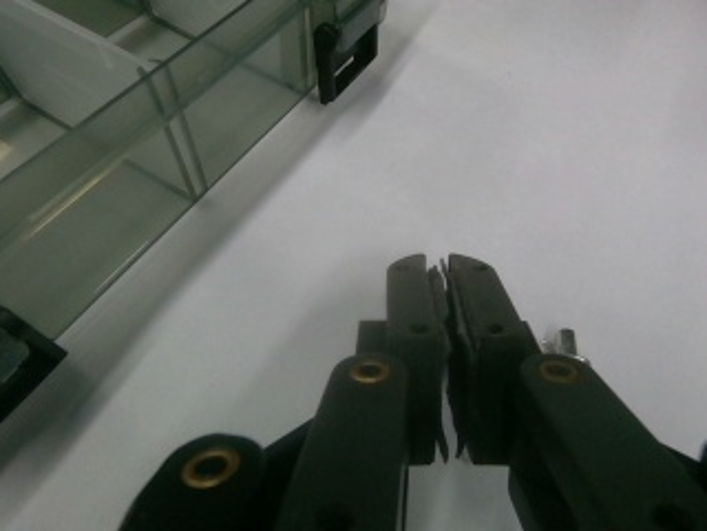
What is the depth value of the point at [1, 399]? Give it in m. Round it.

0.09 m.

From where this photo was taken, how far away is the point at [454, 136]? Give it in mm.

144 mm.

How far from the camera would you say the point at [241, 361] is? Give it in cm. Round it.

11 cm.

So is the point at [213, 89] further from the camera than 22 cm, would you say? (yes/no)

No.

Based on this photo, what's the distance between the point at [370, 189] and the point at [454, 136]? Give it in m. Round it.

0.03 m.

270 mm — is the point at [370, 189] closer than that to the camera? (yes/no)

Yes.

